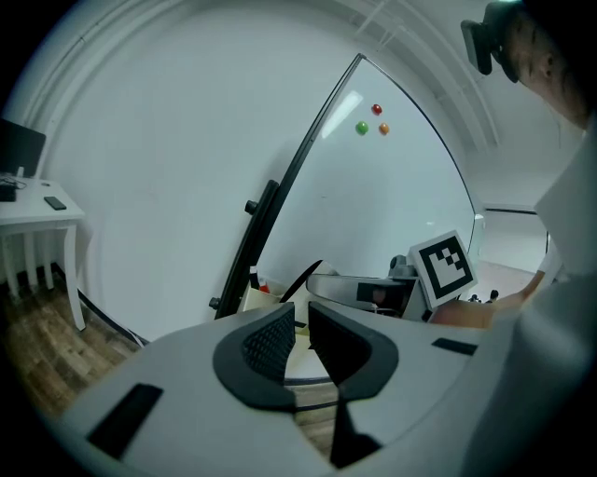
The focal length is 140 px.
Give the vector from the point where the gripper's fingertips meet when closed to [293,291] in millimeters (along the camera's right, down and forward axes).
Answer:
(-17, 22, 75)

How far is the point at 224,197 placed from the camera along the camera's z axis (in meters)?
0.222

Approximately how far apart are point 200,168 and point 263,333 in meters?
0.271

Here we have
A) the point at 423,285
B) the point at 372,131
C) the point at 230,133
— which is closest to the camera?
the point at 423,285

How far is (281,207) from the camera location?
0.249 m

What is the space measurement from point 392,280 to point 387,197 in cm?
26.5

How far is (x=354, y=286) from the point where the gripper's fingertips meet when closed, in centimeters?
5.7

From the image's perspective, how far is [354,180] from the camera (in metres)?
0.280

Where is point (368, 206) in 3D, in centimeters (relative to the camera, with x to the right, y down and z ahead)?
(15.7, -6.9, 29.8)

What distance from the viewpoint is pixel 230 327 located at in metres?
0.065

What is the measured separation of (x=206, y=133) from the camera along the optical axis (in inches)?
7.69

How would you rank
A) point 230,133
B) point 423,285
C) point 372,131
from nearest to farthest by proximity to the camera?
1. point 423,285
2. point 230,133
3. point 372,131

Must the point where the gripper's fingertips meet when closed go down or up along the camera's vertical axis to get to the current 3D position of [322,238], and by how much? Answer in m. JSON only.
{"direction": "up", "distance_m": 0.049}

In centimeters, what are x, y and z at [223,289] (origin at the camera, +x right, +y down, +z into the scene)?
(-14.5, 10.1, 24.0)

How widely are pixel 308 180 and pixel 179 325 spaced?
0.416 meters

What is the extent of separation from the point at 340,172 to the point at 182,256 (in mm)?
350

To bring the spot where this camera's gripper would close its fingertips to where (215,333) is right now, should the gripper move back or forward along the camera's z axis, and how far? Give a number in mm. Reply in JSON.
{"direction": "back", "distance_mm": 53}

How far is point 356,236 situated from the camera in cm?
29.9

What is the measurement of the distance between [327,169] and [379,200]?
0.148 meters

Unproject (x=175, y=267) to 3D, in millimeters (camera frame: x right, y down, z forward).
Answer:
(-234, 59, 213)

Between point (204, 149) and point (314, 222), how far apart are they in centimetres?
24.7

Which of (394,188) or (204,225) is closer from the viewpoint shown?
(204,225)

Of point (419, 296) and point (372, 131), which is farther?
point (372, 131)

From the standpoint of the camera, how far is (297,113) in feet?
0.756

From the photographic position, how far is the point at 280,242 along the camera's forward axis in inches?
10.16

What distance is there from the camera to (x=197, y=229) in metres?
0.217

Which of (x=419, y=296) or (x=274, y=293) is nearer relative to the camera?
(x=419, y=296)
